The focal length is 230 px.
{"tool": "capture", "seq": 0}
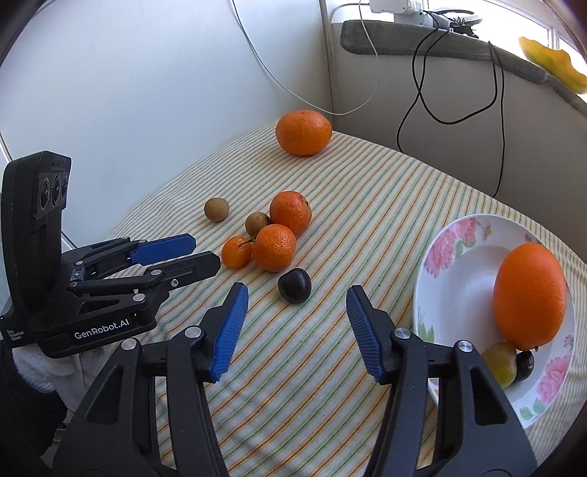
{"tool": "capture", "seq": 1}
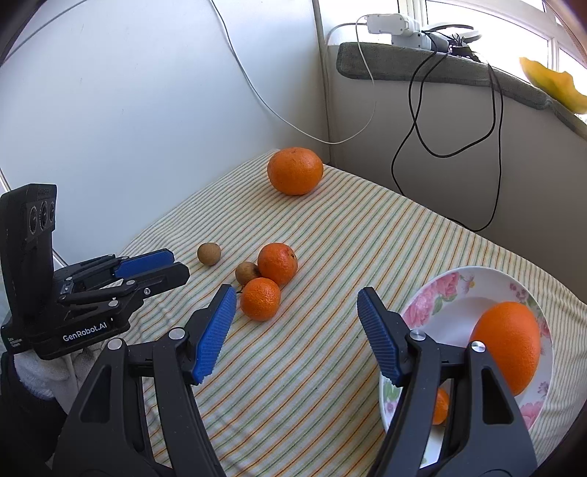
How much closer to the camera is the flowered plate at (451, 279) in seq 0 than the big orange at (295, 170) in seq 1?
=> 132 millimeters
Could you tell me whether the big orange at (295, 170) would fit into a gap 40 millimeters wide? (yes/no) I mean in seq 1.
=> no
